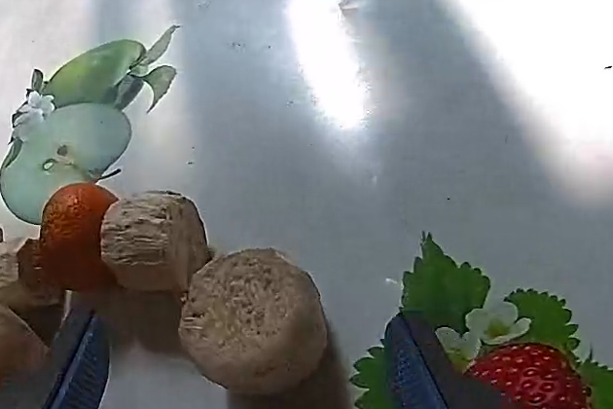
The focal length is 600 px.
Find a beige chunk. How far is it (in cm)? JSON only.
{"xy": [254, 332], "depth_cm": 12.7}
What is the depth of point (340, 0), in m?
0.225
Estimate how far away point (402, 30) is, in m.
0.204
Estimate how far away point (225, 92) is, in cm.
21.6
